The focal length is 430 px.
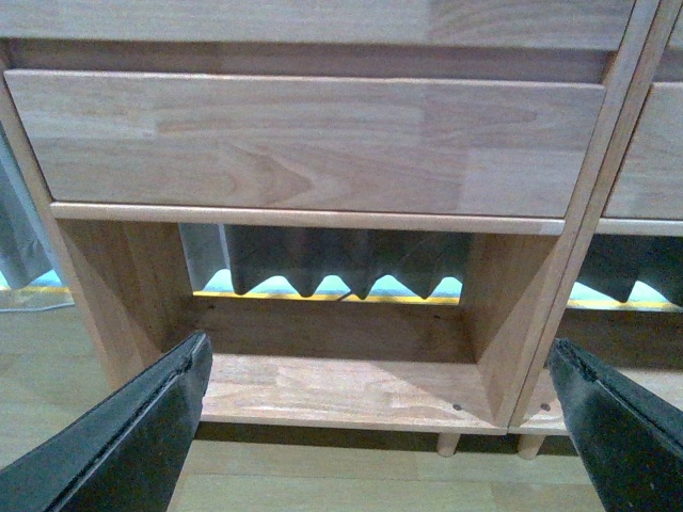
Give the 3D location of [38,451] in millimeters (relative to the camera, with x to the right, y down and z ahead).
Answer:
(-46, 29, 64)

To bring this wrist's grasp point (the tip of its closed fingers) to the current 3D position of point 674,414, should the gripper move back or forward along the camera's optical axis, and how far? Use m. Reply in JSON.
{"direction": "back", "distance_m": 0.028}

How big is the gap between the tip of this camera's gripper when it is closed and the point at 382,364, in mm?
688

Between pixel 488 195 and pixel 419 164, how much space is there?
7.9cm

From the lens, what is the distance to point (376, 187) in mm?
430

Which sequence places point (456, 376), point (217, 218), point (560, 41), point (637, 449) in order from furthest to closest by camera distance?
point (456, 376), point (217, 218), point (560, 41), point (637, 449)

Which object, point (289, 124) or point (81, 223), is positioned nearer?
point (289, 124)

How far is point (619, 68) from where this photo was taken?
367mm

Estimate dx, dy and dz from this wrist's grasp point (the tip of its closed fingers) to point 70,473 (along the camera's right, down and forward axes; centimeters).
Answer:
(-4.7, 0.9, -4.2)

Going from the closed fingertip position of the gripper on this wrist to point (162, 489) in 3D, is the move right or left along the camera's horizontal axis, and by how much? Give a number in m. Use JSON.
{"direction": "left", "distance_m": 0.043}

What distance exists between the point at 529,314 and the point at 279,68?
40.0 cm

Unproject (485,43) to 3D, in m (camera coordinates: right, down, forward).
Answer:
(0.124, -0.188, 0.363)

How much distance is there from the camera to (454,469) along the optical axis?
74.5 centimetres

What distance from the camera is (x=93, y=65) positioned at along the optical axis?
39.7cm

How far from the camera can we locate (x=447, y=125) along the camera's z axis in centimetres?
39.2

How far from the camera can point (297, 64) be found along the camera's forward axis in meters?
0.384

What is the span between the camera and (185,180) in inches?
17.19

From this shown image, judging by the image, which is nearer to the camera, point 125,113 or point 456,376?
point 125,113

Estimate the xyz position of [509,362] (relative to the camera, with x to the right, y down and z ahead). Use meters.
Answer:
(0.234, 0.139, 0.588)

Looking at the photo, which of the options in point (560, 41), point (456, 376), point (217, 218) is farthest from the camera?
point (456, 376)

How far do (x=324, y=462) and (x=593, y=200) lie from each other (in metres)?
0.606

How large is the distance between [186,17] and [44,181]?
234mm

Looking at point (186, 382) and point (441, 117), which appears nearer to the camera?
point (186, 382)

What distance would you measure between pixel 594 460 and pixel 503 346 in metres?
0.557

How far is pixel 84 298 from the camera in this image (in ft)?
1.704

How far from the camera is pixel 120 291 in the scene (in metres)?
0.588

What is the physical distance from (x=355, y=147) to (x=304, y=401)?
451mm
